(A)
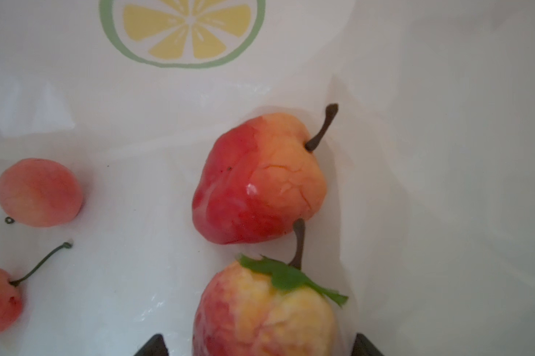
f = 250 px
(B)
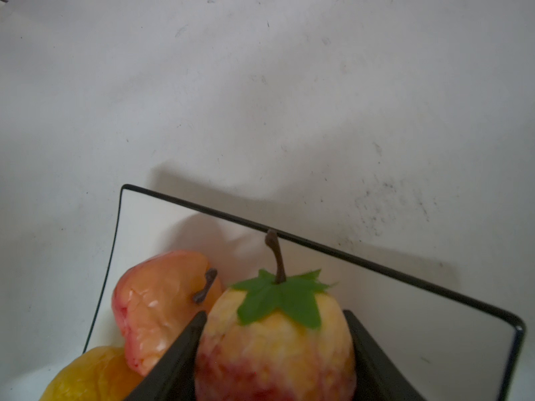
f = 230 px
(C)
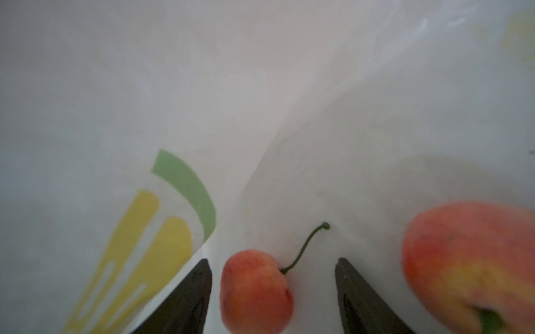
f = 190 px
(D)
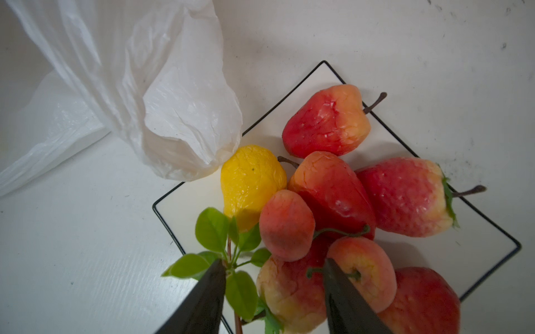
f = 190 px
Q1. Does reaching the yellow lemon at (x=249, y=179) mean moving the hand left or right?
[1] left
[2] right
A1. 1

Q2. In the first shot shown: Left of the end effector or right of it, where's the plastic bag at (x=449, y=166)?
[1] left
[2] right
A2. 2

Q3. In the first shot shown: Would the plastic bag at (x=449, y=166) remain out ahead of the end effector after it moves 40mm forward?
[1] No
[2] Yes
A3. 2

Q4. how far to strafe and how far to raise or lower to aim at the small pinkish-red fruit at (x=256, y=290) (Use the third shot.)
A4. left 8mm; down 13mm

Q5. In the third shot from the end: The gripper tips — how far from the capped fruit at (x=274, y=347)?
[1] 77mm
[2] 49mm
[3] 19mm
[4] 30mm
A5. 4

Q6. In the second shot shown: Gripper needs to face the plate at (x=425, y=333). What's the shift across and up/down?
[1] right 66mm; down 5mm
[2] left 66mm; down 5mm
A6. 1

